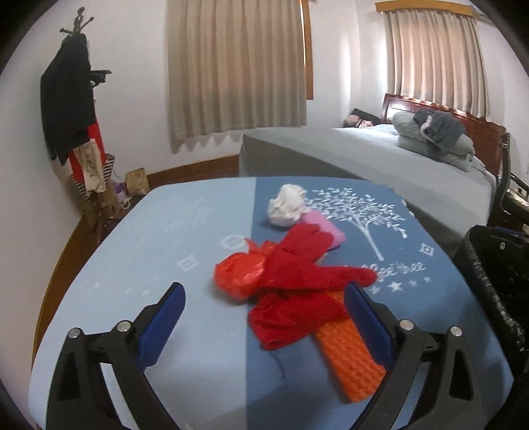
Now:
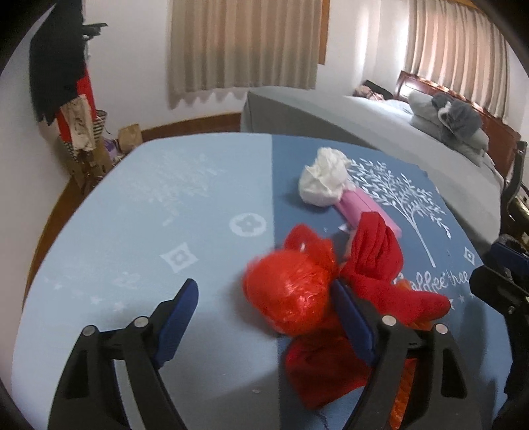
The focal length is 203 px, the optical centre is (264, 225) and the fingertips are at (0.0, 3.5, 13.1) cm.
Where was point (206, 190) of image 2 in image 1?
[205, 221]
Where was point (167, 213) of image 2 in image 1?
[176, 238]
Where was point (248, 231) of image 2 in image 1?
[232, 245]
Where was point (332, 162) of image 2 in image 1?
[289, 194]
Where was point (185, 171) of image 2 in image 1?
[189, 210]
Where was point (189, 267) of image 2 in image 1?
[193, 268]
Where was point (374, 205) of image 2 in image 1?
[323, 221]
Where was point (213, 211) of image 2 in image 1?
[209, 235]
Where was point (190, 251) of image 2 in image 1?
[195, 259]
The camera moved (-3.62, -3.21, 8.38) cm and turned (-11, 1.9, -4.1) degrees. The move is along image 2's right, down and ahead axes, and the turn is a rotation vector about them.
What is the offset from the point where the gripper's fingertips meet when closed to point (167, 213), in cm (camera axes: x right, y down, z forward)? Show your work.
Match in image 1: (176, 238)
Lens distortion: too large to triangulate
Estimated depth ≈ 19.2 cm
Right of the camera ≈ -10.0 cm
Down from the camera ≈ -1.3 cm
From the fingertips = (right, down, depth) − fingertips = (-10.0, -1.3, 19.2) − (0.0, 3.5, 13.1) = (-10.0, -4.8, 6.1) cm
Is that point where the fingertips would close? no
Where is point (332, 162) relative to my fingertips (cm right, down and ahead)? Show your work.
Match in image 1: (289, 194)
Lens distortion: too large to triangulate
Estimated depth ≈ 18.7 cm
Right of the camera ≈ 6.8 cm
Down from the camera ≈ -6.3 cm
From the fingertips = (right, down, depth) − fingertips = (6.8, -6.3, 18.7) − (0.0, 3.5, 13.1) = (6.8, -9.8, 5.6) cm
Is that point where the fingertips would close? no
